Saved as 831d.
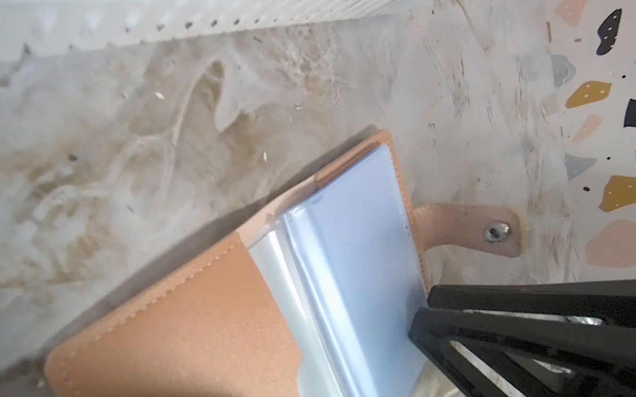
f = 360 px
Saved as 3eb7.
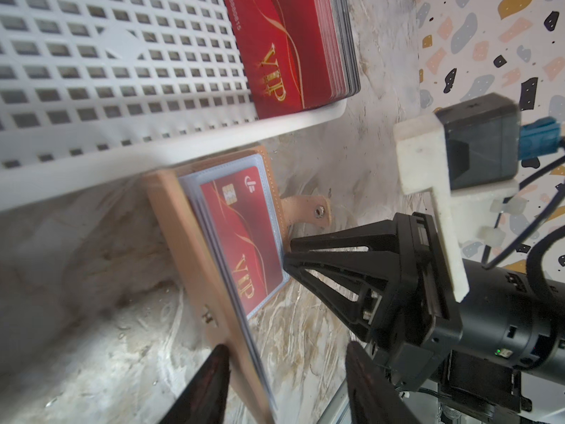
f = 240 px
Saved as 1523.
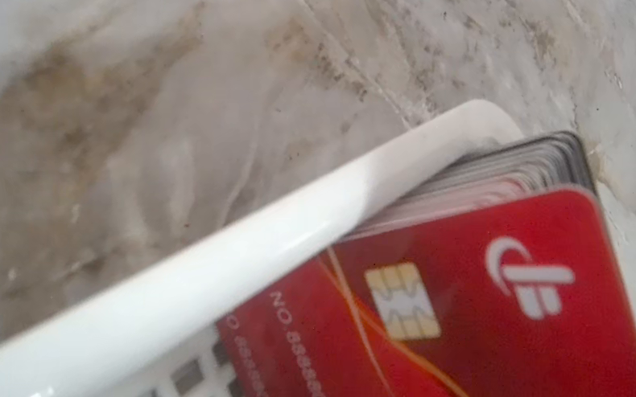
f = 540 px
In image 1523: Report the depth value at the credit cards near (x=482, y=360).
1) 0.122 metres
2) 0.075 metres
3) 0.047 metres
2
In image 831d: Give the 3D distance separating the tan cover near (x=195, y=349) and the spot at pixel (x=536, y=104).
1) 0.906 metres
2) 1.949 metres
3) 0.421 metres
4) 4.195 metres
3
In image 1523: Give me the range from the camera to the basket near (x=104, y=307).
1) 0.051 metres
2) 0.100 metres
1
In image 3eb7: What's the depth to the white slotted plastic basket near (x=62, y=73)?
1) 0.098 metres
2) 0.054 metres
1
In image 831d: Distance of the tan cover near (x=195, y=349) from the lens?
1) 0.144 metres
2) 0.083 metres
2
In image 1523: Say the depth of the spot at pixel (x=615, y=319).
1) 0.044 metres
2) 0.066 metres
2
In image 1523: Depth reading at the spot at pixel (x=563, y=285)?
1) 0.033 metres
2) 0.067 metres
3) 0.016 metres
2
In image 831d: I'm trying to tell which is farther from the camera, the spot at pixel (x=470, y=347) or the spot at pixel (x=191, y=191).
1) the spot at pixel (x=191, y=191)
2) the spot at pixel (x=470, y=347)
2
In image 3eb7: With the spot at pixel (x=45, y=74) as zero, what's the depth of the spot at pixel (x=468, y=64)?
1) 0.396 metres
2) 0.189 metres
1
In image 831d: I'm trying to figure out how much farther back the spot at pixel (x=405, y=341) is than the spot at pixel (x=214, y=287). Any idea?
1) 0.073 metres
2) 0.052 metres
1
